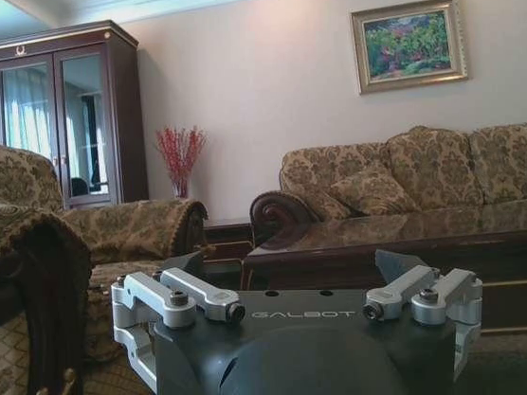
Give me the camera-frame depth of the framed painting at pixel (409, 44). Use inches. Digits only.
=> 114.2
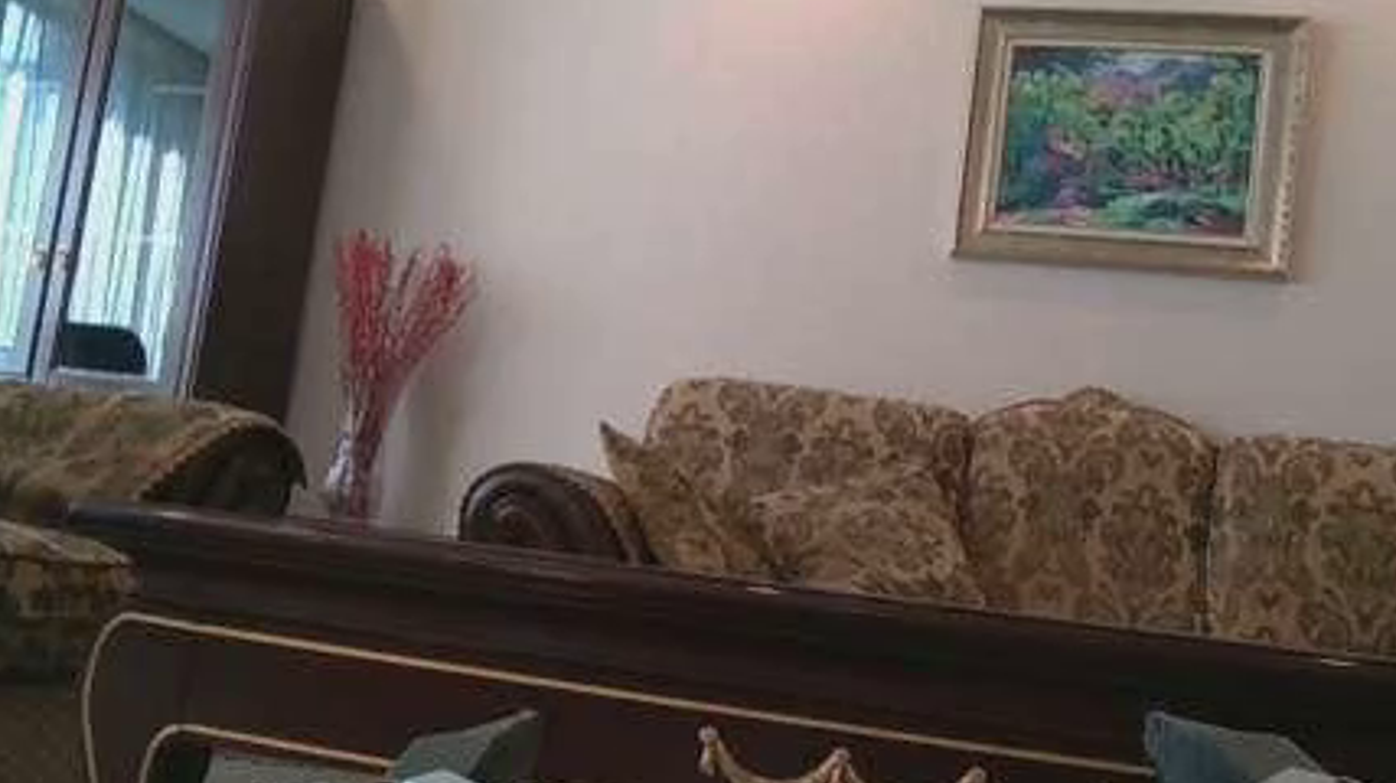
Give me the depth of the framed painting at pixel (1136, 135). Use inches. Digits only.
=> 125.8
